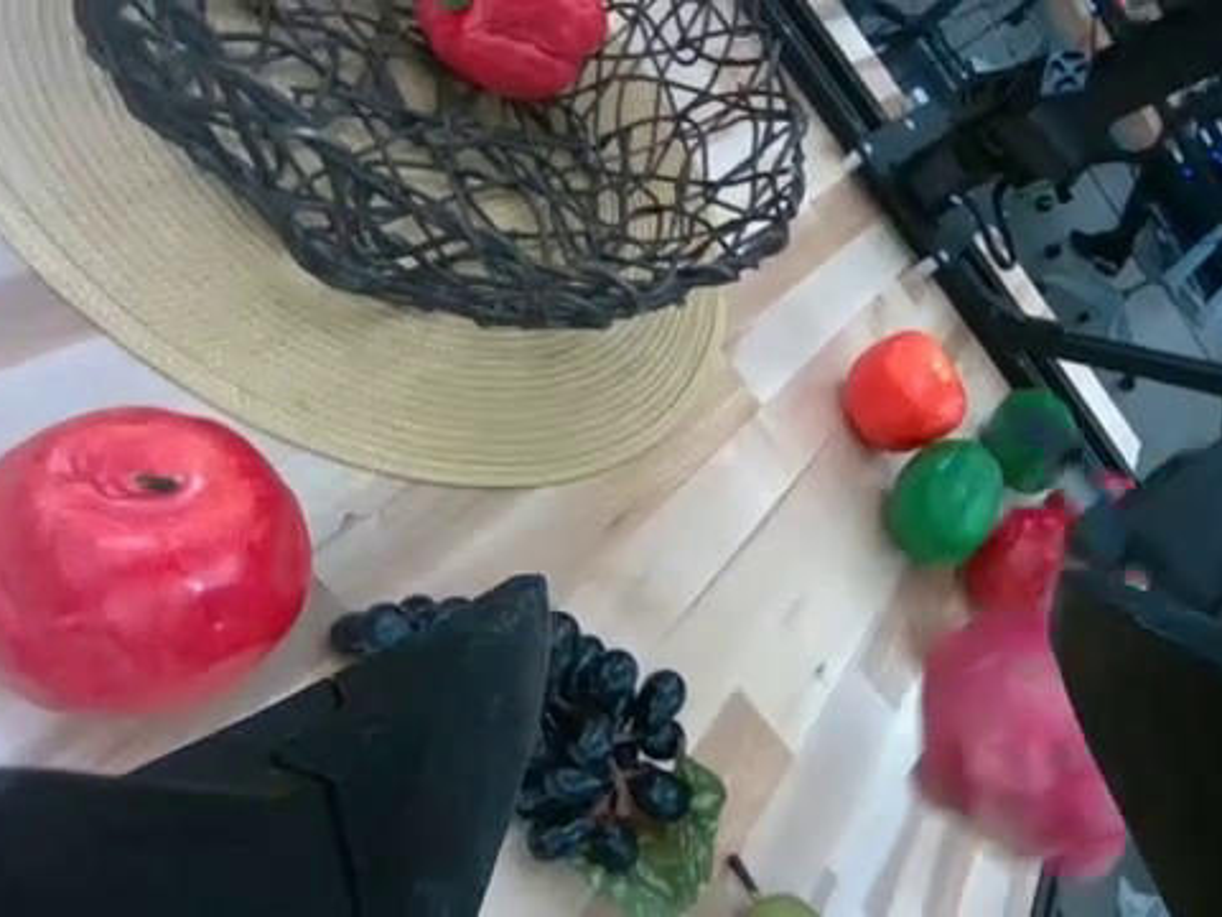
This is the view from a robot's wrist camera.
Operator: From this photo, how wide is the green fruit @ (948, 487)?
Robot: 0.066 meters
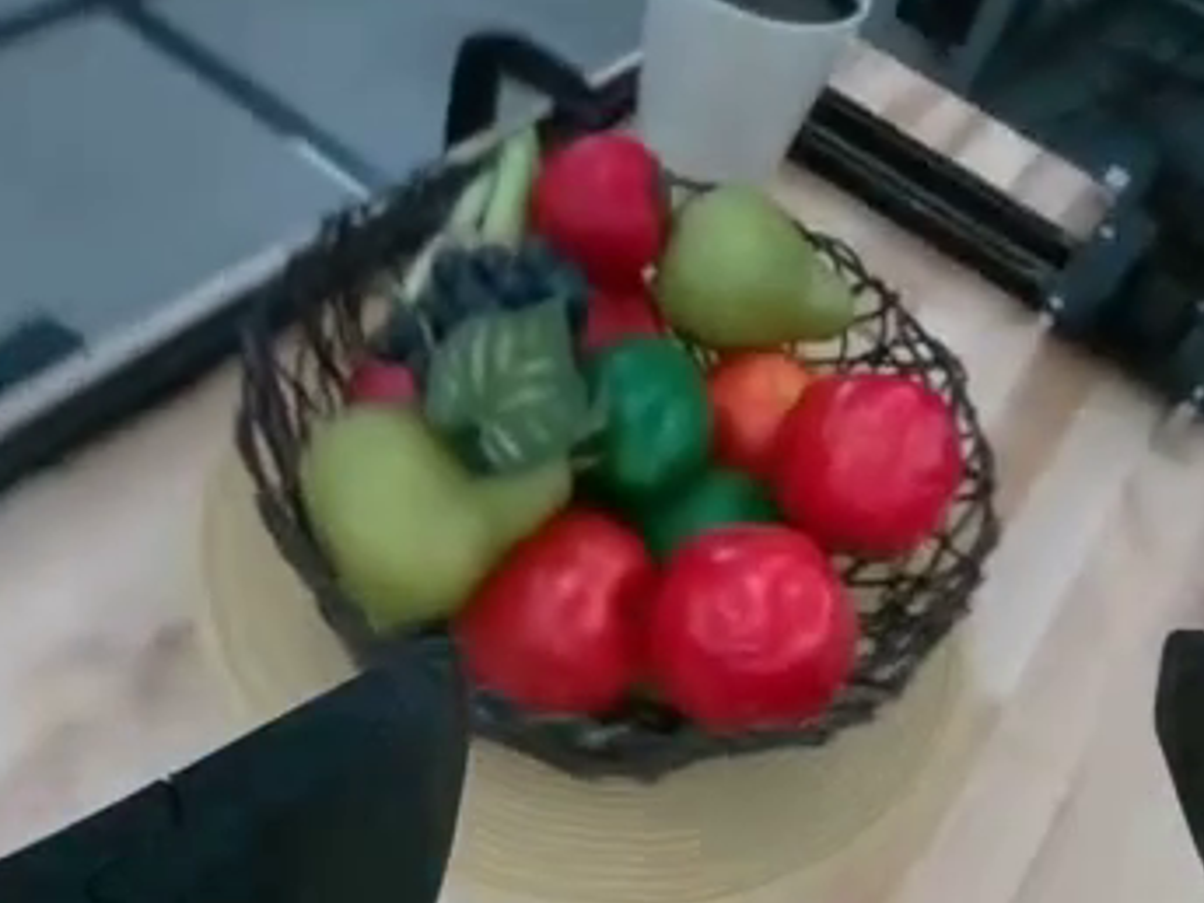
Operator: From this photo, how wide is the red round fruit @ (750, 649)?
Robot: 0.076 meters
